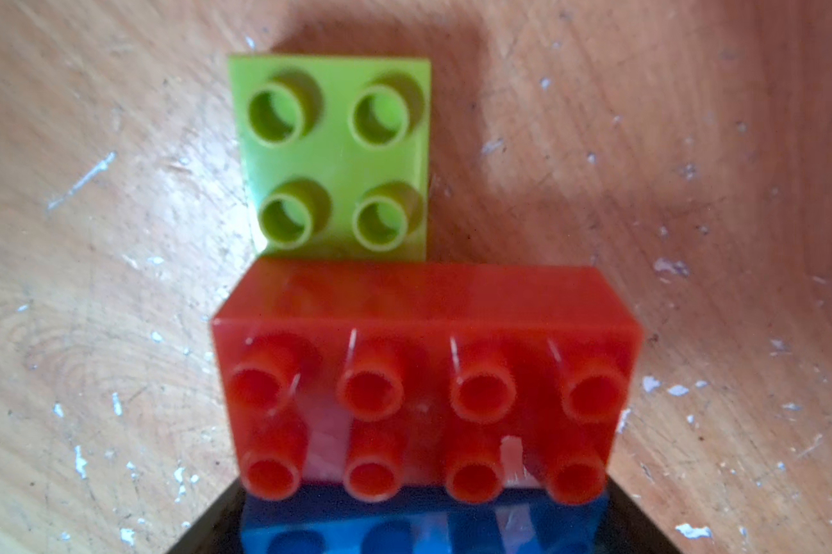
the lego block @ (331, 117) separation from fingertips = 77mm.
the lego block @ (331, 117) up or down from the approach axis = Up.
